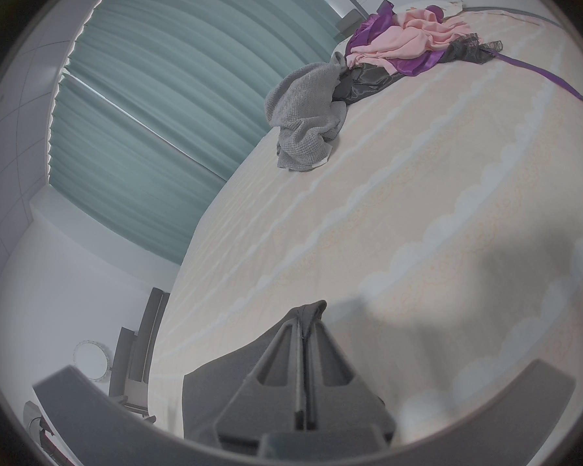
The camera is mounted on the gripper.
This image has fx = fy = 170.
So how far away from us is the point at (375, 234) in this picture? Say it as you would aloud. Twelve centimetres
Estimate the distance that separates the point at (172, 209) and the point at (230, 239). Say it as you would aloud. One hundred eighty-two centimetres
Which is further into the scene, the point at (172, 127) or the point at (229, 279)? The point at (172, 127)
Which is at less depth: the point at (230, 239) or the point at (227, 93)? The point at (230, 239)
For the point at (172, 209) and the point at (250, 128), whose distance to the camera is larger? The point at (172, 209)
